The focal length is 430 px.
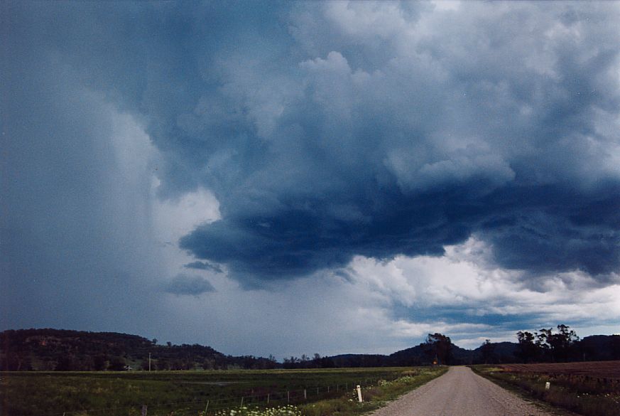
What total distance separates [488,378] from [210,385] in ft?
153

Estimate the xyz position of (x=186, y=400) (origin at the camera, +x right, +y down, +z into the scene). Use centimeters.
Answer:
(-1340, 2087, 4709)

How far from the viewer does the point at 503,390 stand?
136 feet

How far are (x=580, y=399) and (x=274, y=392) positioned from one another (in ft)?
116

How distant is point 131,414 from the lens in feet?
111

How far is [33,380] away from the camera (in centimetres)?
6334

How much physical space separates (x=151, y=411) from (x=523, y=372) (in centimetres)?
6301

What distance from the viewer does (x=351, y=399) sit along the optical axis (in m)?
30.9

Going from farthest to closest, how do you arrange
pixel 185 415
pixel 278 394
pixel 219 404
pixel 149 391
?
1. pixel 149 391
2. pixel 278 394
3. pixel 219 404
4. pixel 185 415

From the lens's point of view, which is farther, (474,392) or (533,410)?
(474,392)

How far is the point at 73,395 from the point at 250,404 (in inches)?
1090

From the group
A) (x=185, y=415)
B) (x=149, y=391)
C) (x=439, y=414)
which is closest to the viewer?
(x=439, y=414)

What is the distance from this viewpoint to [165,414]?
102 feet

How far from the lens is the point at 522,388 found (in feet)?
142

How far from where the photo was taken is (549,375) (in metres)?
57.8

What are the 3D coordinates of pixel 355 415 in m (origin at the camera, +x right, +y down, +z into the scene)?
(2.45, 11.19, 23.44)

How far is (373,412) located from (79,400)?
36789 millimetres

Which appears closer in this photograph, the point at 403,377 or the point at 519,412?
the point at 519,412

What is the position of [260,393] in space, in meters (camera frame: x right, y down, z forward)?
(-6.21, 23.17, 54.28)

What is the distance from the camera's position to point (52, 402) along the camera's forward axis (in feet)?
140

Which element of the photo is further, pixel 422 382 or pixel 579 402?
pixel 422 382

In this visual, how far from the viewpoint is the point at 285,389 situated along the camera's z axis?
2432 inches

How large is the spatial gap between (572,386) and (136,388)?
5354 cm
